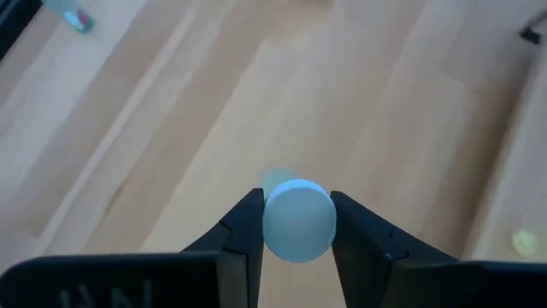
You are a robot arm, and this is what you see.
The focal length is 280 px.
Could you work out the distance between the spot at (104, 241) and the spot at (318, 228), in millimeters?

264 mm

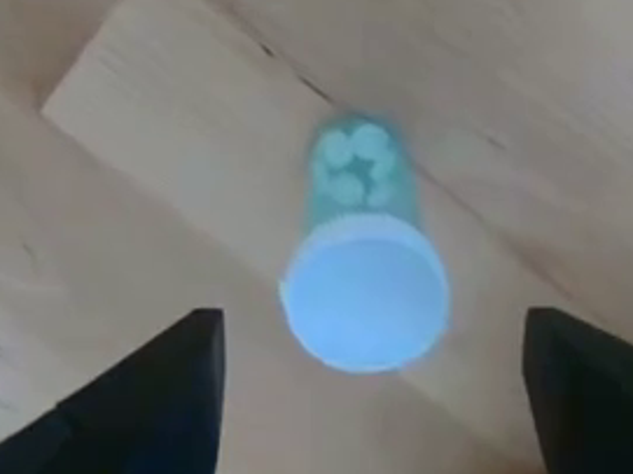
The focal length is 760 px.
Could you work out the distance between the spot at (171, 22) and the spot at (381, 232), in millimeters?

77 mm

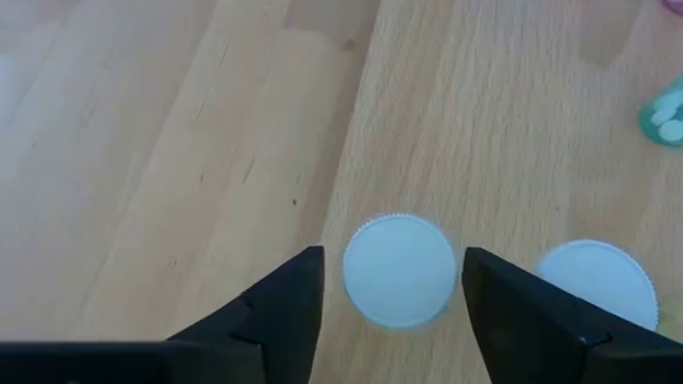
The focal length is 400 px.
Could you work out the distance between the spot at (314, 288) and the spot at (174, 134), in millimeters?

174 mm

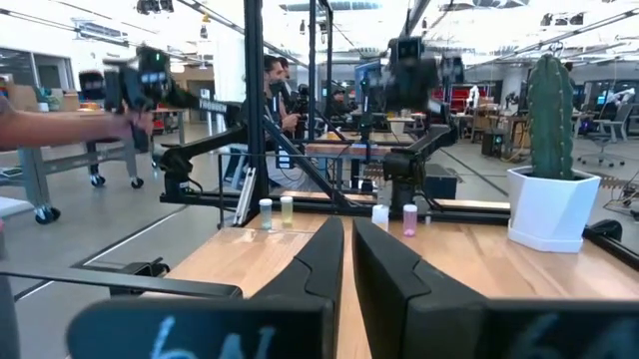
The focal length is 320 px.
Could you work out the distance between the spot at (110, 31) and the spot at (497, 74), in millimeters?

5841 mm

